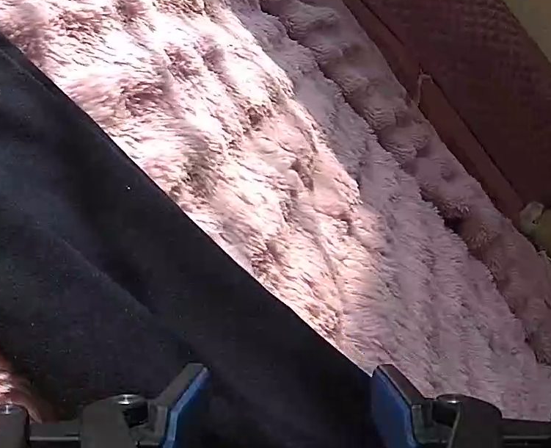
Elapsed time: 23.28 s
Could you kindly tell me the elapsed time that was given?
23.28 s

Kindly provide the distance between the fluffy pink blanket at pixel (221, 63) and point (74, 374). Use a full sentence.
As the crow flies, the fluffy pink blanket at pixel (221, 63) to point (74, 374) is 0.363 meters.

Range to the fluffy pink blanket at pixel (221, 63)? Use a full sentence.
The fluffy pink blanket at pixel (221, 63) is at a depth of 0.480 meters.

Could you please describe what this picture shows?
A tilted close-up shows dark fabric lying across a fluffy pink blanket partly lit by bright light, with a reddish-brown textured surface in the upper right corner and the gripper's tips along the bottom edge.

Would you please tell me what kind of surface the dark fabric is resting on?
A fluffy pink blanket

